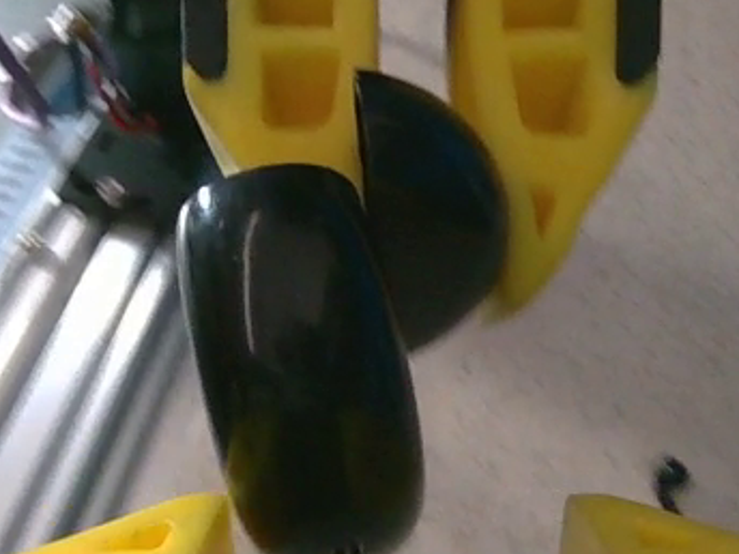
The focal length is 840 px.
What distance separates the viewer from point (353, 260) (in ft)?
0.276

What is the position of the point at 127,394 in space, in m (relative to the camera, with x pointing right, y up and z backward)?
(-0.115, -0.055, -0.406)

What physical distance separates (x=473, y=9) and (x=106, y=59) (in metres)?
0.388

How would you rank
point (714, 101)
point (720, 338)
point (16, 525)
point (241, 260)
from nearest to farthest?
1. point (241, 260)
2. point (16, 525)
3. point (720, 338)
4. point (714, 101)

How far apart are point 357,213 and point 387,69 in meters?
0.467

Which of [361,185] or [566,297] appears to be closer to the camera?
[361,185]

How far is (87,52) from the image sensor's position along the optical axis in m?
0.460

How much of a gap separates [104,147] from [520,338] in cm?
25.4

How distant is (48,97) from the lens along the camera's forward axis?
514 millimetres

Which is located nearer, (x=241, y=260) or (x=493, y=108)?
(x=241, y=260)

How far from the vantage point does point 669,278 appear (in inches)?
17.76

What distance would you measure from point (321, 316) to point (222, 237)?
0.013 metres

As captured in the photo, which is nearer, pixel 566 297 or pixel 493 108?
pixel 493 108

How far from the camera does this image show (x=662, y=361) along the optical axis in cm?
42.3

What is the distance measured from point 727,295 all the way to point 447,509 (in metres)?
0.195

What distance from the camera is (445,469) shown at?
0.388m

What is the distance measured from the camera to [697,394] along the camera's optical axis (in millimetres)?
413

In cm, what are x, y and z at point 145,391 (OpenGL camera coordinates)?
(-10.7, -5.5, -40.9)

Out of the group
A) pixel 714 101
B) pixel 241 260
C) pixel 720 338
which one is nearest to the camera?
pixel 241 260

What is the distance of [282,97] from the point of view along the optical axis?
0.368ft

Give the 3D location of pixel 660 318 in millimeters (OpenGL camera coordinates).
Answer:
(152, -21, -437)

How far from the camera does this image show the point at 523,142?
0.353 feet

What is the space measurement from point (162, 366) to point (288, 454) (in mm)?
350
